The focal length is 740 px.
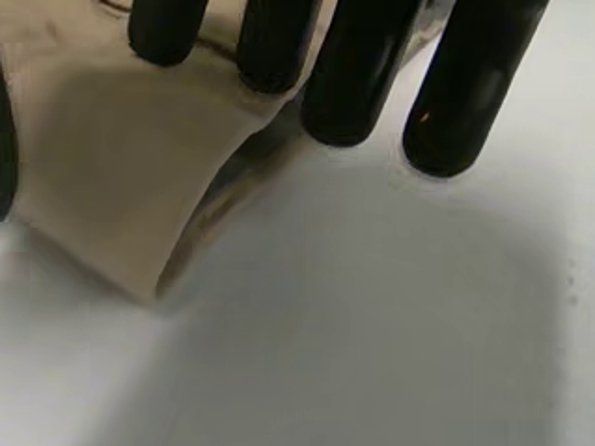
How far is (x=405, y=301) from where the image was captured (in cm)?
14.9

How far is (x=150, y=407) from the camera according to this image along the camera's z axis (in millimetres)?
125

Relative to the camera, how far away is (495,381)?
13.5 centimetres

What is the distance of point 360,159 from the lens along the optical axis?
183mm

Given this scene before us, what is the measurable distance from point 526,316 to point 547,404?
2.0cm

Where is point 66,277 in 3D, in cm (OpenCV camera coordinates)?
(-4.7, 1.1, 14.4)

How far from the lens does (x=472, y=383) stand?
13.4 centimetres

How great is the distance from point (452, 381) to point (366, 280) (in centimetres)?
2.7

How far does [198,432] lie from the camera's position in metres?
0.122

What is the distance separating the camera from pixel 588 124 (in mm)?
215

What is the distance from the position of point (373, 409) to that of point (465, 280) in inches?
1.53

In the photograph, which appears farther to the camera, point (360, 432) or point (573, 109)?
point (573, 109)

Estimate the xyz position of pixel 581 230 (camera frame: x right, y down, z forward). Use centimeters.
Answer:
(6.3, 0.1, 17.4)

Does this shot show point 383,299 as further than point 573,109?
No

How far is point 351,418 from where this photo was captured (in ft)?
0.417

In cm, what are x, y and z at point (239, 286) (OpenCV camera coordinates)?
(-1.2, 1.3, 14.7)

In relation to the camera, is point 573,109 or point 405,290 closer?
point 405,290

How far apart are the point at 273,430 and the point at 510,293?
2.29 inches

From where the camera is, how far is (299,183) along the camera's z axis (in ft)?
0.563

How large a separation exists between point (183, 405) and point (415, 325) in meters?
0.047

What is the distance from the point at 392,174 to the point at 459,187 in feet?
0.053
